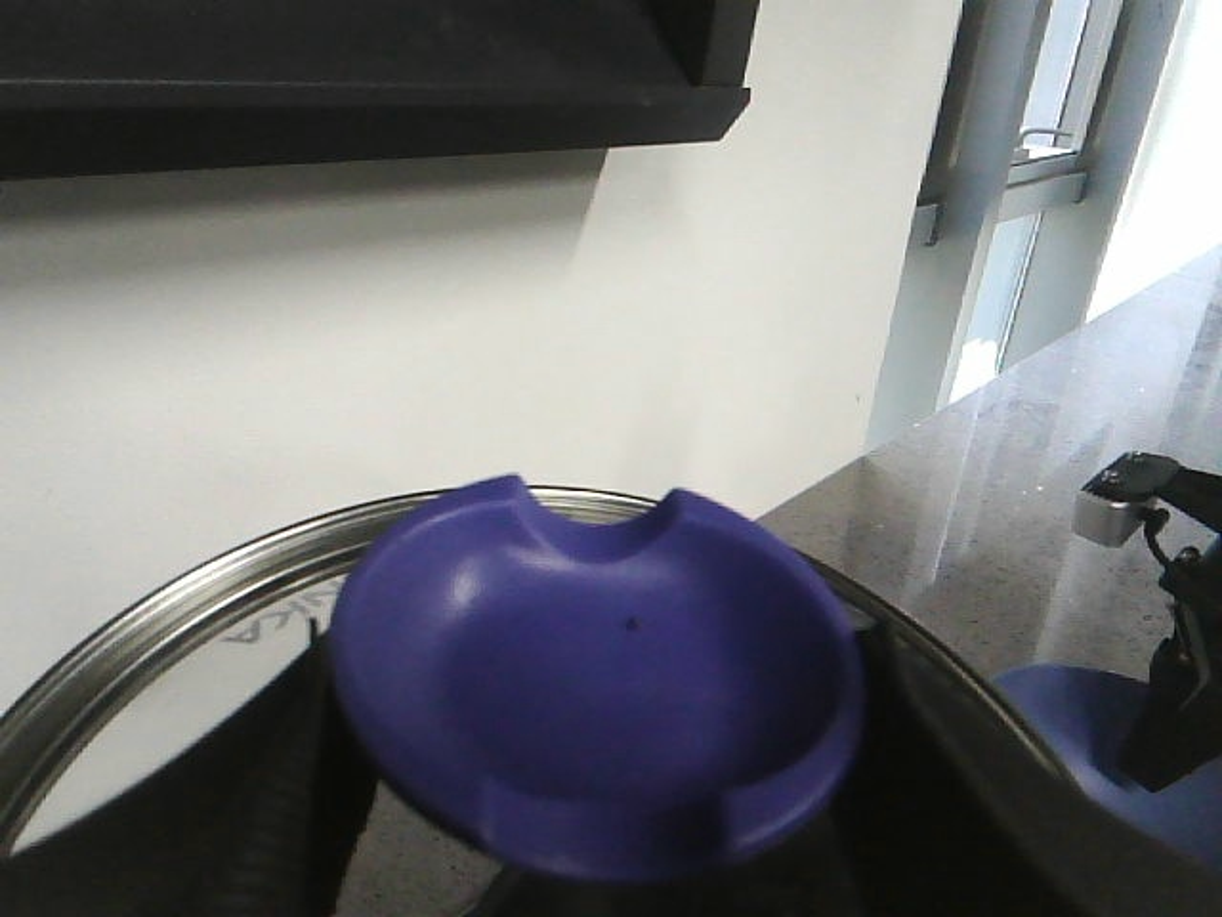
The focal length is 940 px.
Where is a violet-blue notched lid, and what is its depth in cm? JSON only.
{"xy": [625, 702], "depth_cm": 11.0}
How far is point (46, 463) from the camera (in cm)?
30.3
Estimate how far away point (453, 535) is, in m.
0.120
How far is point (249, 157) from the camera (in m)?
0.255
